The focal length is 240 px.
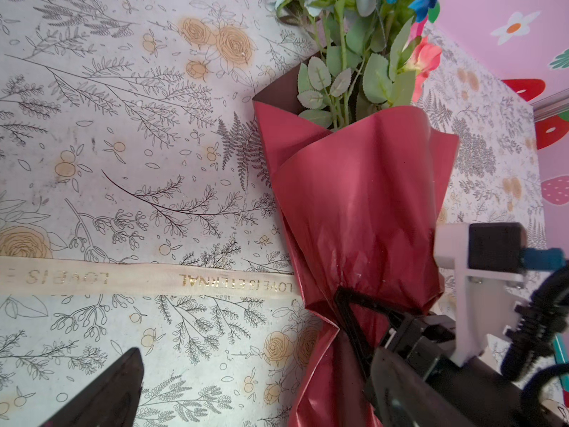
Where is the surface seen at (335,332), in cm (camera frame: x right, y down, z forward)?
(4.7, 10.6, 22.8)

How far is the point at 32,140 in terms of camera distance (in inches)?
6.37

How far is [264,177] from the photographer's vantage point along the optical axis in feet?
0.840

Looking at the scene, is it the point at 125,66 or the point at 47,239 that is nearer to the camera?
the point at 47,239

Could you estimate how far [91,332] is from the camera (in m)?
0.161

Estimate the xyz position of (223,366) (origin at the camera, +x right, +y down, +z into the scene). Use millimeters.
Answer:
(-55, 129, 205)

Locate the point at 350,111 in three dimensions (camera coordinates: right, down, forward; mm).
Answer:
(76, -111, 295)

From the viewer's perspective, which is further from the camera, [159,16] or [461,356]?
[159,16]

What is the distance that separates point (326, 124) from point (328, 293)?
175 mm

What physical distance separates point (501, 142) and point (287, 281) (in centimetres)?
56.4

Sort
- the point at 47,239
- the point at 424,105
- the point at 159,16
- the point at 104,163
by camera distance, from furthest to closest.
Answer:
the point at 424,105, the point at 159,16, the point at 104,163, the point at 47,239

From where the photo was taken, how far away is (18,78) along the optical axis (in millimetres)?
163

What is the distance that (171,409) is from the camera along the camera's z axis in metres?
0.179

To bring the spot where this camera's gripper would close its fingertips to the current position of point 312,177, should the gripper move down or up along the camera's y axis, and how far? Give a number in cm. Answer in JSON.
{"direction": "up", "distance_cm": 8.4}

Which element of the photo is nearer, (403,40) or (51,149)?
(51,149)

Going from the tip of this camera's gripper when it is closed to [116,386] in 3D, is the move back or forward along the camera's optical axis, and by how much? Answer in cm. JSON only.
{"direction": "back", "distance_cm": 2.3}

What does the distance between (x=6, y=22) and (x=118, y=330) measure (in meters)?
0.237

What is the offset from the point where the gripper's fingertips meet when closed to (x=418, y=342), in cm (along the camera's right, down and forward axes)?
(9.8, 2.4, 7.2)

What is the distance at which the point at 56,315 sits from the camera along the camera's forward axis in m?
0.152

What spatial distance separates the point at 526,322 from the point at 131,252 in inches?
10.83

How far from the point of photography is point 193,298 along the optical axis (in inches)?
7.91

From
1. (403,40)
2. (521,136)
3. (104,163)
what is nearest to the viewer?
(104,163)

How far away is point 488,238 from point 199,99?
256mm

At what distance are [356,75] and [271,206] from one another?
172 mm

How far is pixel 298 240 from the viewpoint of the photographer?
23.4 centimetres

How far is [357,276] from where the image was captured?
226mm

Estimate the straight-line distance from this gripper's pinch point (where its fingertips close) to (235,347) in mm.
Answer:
141
